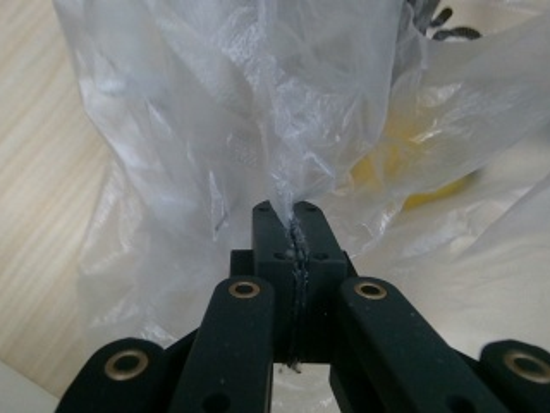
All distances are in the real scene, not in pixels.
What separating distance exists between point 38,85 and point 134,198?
0.332 ft

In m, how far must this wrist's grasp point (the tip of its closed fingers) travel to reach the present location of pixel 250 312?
0.050

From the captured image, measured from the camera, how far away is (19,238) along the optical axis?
177 millimetres

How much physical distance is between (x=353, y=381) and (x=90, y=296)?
0.455ft

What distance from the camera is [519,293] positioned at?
169mm

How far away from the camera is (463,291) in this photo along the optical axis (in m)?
0.170

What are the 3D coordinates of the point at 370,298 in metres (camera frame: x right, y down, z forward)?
(0.018, 0.017, 0.071)

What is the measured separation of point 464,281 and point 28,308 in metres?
0.199

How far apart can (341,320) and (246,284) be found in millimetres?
19

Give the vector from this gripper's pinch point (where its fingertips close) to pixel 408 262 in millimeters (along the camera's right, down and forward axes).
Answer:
(57, 18, 58)

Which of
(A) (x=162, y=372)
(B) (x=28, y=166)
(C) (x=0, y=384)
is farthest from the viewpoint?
(B) (x=28, y=166)

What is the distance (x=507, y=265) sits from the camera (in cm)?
17.4

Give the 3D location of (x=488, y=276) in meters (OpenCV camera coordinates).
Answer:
(0.096, 0.031, 0.173)

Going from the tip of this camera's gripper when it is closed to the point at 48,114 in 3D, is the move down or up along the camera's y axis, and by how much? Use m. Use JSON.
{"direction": "up", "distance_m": 0.060}

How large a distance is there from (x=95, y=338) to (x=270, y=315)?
0.425 ft

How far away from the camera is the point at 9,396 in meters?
0.137

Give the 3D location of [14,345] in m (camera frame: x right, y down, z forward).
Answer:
(-0.117, 0.062, 0.159)

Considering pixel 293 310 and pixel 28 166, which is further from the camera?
pixel 28 166

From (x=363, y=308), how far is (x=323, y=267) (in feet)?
0.045

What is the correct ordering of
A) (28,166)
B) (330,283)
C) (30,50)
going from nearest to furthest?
(330,283)
(28,166)
(30,50)

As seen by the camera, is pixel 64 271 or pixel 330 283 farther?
pixel 64 271

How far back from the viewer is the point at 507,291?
170 millimetres

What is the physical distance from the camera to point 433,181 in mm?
175

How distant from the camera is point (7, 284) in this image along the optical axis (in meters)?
0.168

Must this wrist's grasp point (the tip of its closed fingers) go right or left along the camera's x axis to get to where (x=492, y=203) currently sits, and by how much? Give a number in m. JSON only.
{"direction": "right", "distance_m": 0.098}

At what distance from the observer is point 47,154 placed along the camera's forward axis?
0.634 ft

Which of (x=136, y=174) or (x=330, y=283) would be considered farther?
(x=136, y=174)
